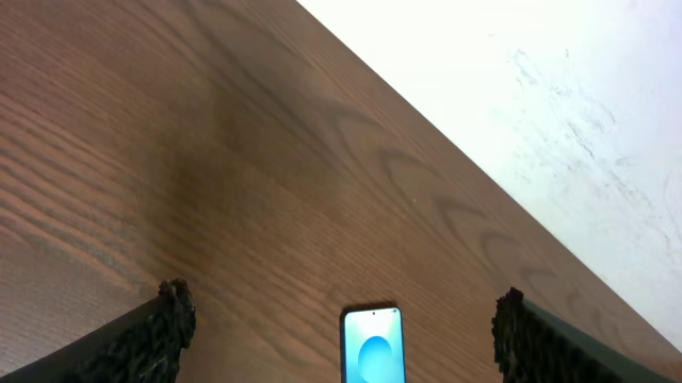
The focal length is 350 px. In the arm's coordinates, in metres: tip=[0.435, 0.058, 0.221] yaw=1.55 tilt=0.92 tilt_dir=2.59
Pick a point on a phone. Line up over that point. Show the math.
Phone: pixel (373, 354)
Where the gripper would land: (184, 303)
Offset right in the picture ~ 0.184 m
Offset up in the picture ~ -0.050 m
Picture right, in the arm's axes = (cos(yaw), sin(yaw)) = (cos(1.55), sin(1.55)) = (0.021, 1.000)
Picture up, in the arm's axes = (-sin(yaw), cos(yaw)) = (-1.000, 0.021)
Move = offset right * picture right + offset up * picture up = 0.184 * (0.021, 1.000) + (-0.050) * (-1.000, 0.021) = (0.054, 0.183) m
Target = tip + move = (0.435, 0.058) + (0.054, 0.183) = (0.489, 0.241) m
Distance to move = sqrt(0.054**2 + 0.183**2) = 0.191 m
Lined up to begin with (within 0.02 m)? 0.191 >= 0.02, so no
